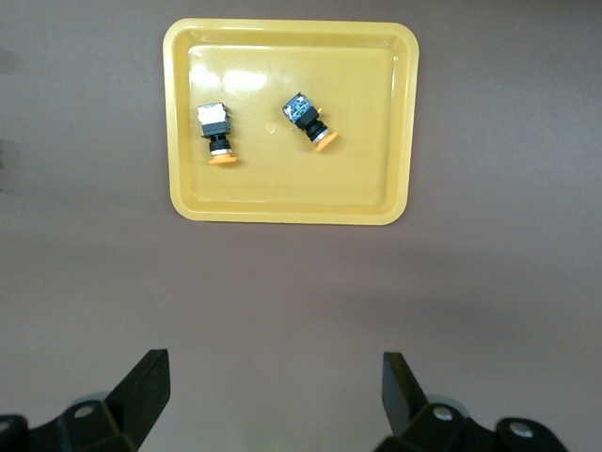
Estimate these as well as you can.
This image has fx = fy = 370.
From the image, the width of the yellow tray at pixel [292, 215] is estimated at 34 centimeters.
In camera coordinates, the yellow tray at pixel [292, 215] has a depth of 53 centimeters.
